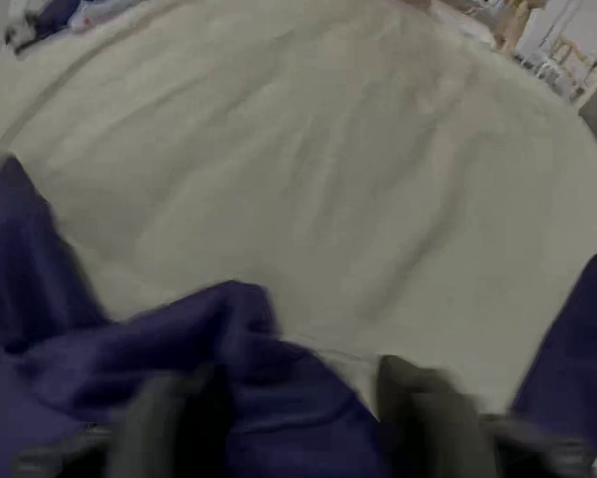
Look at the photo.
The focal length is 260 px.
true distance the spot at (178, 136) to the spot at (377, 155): 130mm
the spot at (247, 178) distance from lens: 143mm
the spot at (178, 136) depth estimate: 152mm
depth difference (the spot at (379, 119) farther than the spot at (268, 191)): 36mm
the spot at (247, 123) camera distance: 160mm
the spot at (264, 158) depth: 149mm
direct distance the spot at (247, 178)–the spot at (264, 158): 17mm
